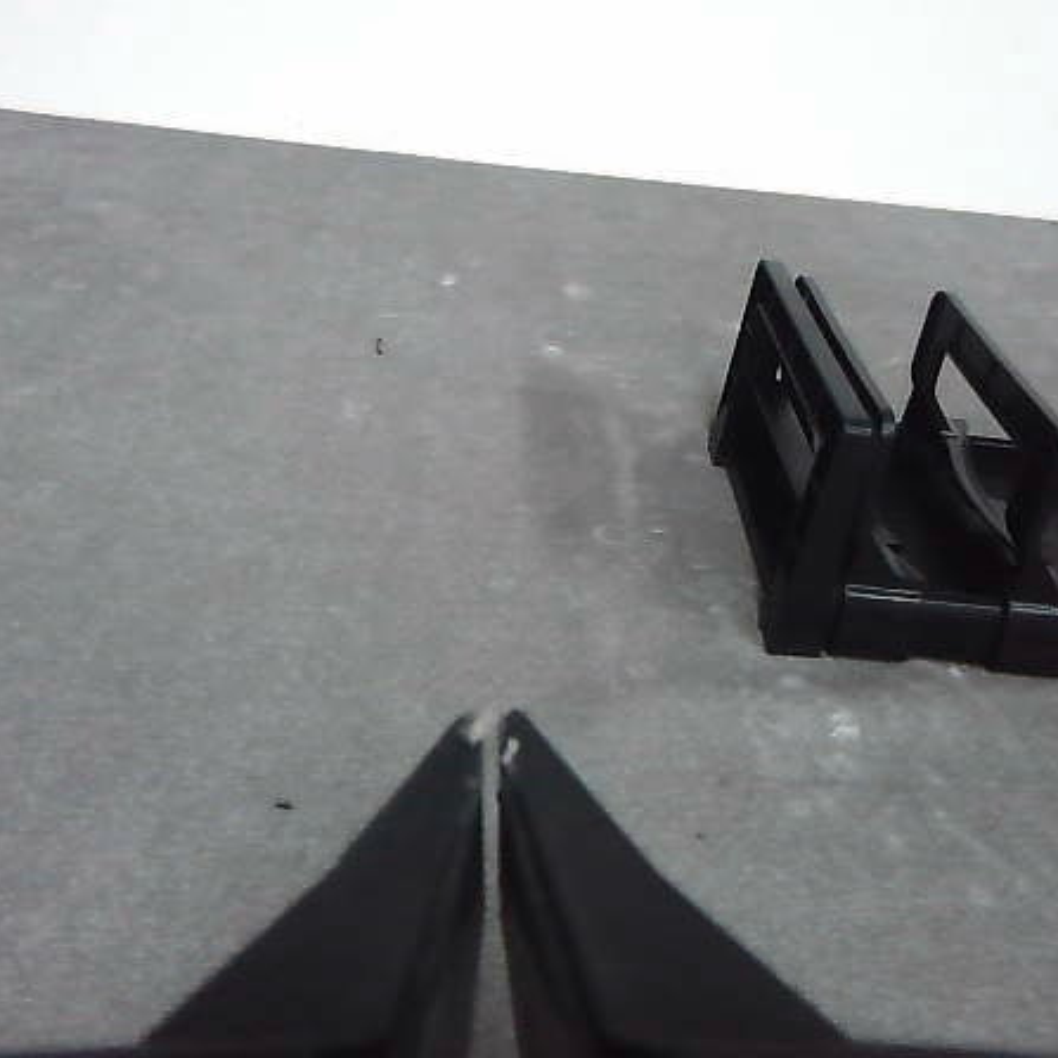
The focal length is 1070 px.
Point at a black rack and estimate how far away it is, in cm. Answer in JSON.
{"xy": [1037, 555], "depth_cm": 31.8}
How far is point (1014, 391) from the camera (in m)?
0.316
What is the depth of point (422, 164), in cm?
69.0
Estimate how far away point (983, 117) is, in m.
0.699
